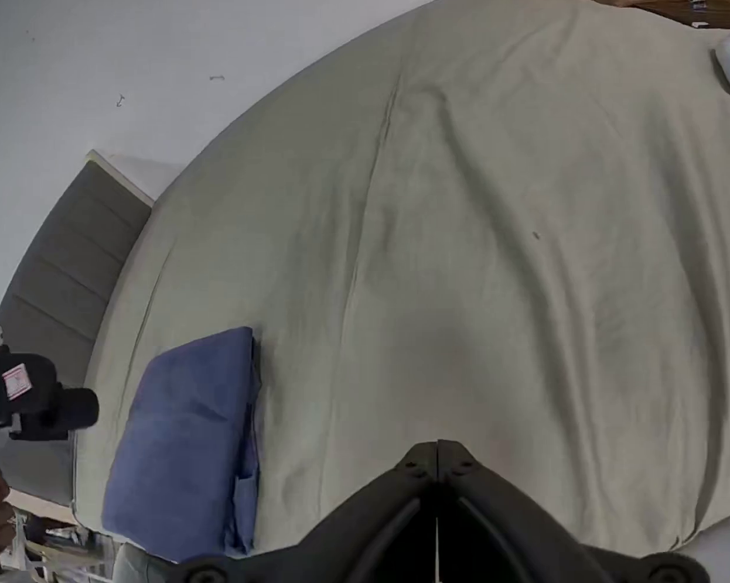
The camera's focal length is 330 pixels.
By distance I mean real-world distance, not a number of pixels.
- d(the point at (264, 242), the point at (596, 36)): 47.9 centimeters.
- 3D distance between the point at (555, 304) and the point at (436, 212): 11.5 centimeters.
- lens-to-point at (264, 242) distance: 36.9 centimeters.
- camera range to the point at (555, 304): 15.7 centimeters.
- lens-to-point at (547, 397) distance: 13.7 centimeters.
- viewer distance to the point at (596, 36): 26.3 centimeters.
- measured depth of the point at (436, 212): 23.8 centimeters.
